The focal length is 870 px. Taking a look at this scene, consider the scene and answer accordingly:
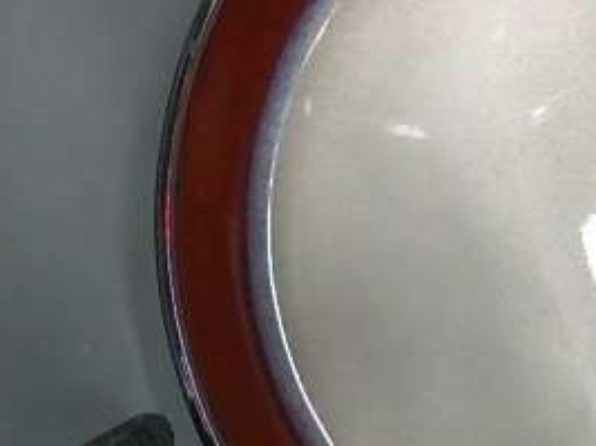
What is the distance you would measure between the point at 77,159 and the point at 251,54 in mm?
42

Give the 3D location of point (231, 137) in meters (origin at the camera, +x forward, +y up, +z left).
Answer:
(0.170, 0.016, 0.012)

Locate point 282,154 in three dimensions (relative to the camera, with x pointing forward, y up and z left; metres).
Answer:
(0.174, 0.013, 0.003)

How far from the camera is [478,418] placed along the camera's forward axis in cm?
16.6

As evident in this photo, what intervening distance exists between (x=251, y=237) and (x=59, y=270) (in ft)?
0.13

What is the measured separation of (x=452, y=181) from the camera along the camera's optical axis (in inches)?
6.84

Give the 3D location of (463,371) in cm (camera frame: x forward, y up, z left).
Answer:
(16.8, -2.9, -3.2)

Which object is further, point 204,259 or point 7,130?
point 7,130

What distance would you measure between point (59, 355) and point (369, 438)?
0.06 metres

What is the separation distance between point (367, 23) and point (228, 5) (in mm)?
28

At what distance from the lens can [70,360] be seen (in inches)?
7.04

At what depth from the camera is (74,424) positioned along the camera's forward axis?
0.18 meters

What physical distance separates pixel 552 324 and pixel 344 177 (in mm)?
51

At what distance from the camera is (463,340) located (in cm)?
16.9

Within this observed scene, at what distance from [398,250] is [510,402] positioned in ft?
0.12

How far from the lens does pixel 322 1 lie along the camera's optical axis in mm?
177

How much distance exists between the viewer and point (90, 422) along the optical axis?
17.7 cm

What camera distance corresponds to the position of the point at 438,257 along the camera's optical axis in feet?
0.56

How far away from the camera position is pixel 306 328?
0.557 ft
